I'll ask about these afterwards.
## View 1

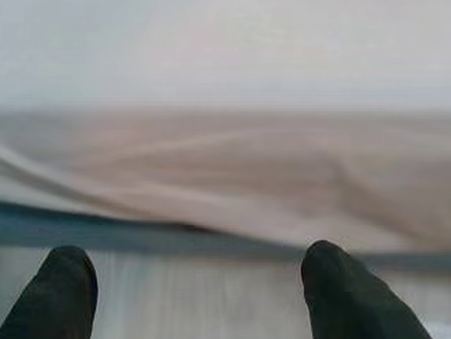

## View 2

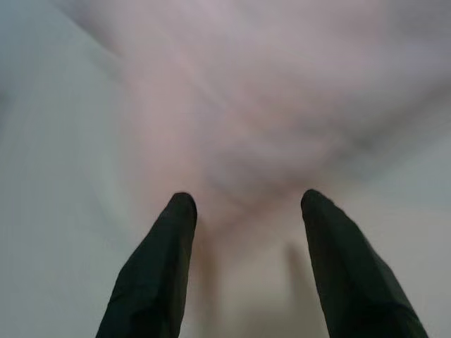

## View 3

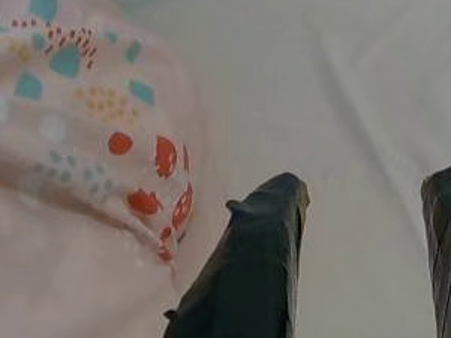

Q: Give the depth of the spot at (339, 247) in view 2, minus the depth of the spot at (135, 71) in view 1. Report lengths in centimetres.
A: -25.5
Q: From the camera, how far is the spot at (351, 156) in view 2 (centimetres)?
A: 20.2
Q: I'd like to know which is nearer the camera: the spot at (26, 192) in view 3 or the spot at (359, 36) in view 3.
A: spot at (26, 192) in view 3
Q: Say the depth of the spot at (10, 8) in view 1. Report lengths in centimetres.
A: 35.9
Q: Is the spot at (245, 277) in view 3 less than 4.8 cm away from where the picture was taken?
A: No.
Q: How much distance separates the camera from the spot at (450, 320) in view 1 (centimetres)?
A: 63.9
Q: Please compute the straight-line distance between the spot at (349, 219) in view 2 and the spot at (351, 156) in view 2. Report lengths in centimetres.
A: 13.2
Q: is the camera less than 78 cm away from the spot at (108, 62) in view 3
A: Yes.
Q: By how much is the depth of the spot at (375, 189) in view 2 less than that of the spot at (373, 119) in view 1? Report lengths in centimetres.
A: 11.2
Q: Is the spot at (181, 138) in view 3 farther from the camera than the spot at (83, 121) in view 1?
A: Yes.
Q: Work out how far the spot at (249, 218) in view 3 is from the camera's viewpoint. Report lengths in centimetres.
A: 8.2
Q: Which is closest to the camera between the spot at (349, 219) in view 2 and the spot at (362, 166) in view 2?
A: spot at (349, 219) in view 2
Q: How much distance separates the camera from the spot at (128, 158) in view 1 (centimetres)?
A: 33.8
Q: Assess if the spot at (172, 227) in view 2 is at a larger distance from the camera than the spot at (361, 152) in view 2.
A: No.
